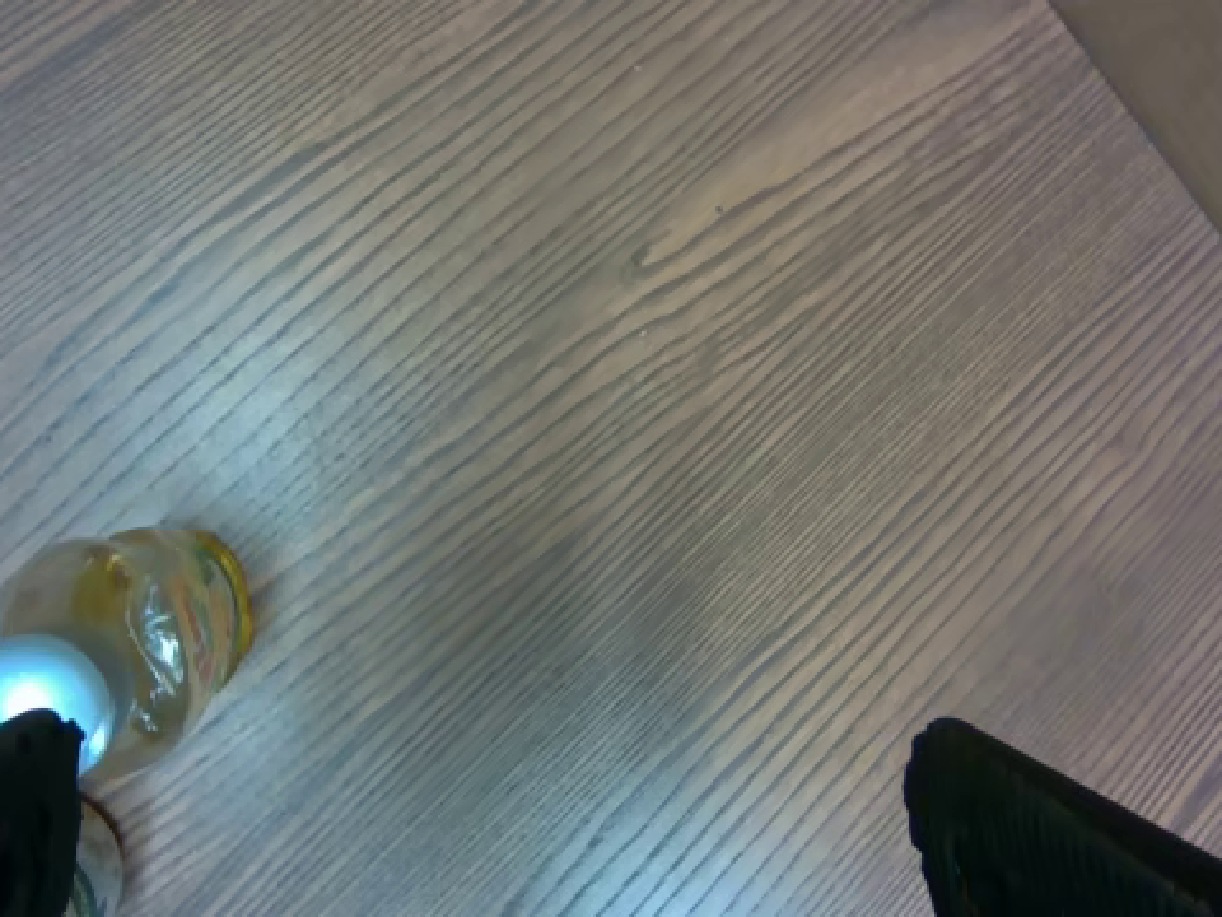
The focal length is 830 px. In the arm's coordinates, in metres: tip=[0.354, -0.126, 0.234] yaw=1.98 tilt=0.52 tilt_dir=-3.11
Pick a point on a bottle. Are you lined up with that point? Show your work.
Bottle: at (118, 622)
Going straight down, the gripper lands at: (391, 573)
Offset right in the picture ≈ -0.069 m
Offset up in the picture ≈ 0.001 m
Picture right, in the arm's axes = (cos(yaw), sin(yaw)) = (cos(1.98), sin(1.98)) = (-0.398, 0.917)
Picture up, in the arm's axes = (-sin(yaw), cos(yaw)) = (-0.917, -0.398)
Move = offset right × picture right + offset up × picture up = -0.069 × (-0.398, 0.917) + 0.001 × (-0.917, -0.398) = (0.027, -0.064) m
Target = tip + move = (0.354, -0.126) + (0.027, -0.064) = (0.381, -0.190) m
Distance to move = √(0.027² + (-0.064)²) = 0.069 m
Lined up (within 0.02 m)? 0.069 ≥ 0.02, so no
